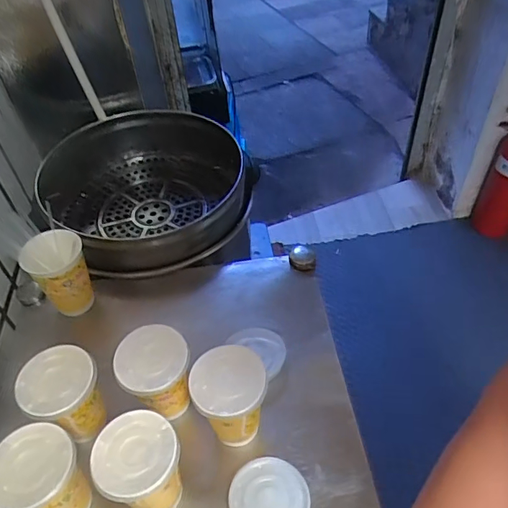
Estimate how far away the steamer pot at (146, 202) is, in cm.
80.8
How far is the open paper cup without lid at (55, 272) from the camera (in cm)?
64.1
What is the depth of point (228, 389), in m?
0.477
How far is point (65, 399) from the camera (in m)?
0.480
